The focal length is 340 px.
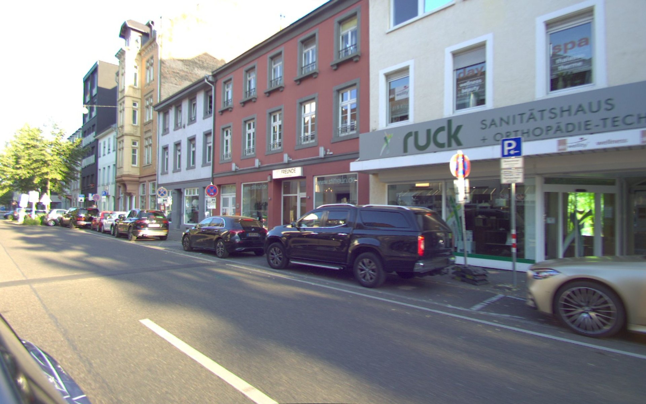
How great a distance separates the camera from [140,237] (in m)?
17.6

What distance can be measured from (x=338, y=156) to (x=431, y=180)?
403cm

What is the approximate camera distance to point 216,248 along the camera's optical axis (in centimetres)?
1147

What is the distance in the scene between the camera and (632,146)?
23.0 ft

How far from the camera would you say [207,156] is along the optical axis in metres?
22.0

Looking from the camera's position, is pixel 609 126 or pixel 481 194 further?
pixel 481 194

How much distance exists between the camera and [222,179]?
19.9 m

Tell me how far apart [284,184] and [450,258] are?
35.8 feet

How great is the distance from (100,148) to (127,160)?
592 inches

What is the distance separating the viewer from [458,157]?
8015mm

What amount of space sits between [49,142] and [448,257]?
41.2 meters

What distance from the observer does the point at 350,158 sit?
1296cm

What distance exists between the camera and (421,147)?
951 cm

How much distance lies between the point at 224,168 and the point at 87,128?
37.1m

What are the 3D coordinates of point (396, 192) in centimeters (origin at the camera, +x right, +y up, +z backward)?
(282, 29, -1209)

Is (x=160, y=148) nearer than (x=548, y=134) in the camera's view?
No

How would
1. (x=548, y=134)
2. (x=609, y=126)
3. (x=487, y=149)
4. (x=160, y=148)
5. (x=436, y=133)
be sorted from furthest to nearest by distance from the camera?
(x=160, y=148)
(x=436, y=133)
(x=487, y=149)
(x=548, y=134)
(x=609, y=126)

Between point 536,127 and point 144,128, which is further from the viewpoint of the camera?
point 144,128

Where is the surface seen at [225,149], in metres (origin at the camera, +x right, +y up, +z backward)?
(-5.62, 3.01, -20.33)

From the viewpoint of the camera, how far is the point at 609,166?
24.0ft

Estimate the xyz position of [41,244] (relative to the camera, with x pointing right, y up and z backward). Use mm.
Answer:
(-12428, -1900, -15116)

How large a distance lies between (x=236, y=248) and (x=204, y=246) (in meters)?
1.74

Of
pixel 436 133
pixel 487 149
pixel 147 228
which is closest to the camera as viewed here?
pixel 487 149
